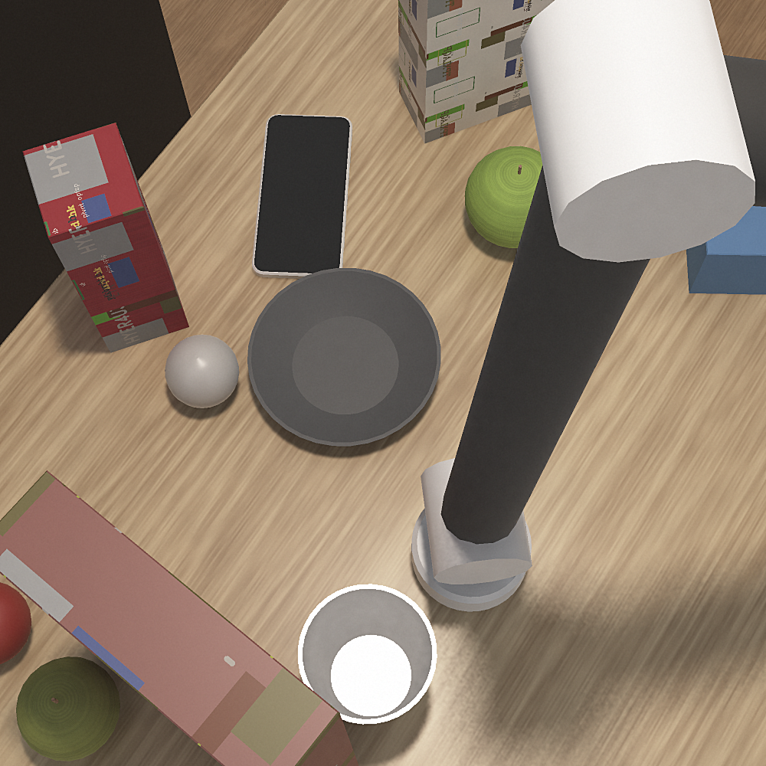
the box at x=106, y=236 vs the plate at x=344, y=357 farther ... plate
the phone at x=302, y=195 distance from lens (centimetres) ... 108.3
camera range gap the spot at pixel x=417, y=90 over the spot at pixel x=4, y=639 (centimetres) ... 14.8
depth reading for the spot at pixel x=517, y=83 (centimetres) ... 108.0
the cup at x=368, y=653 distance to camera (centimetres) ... 94.6
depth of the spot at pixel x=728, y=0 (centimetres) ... 203.4
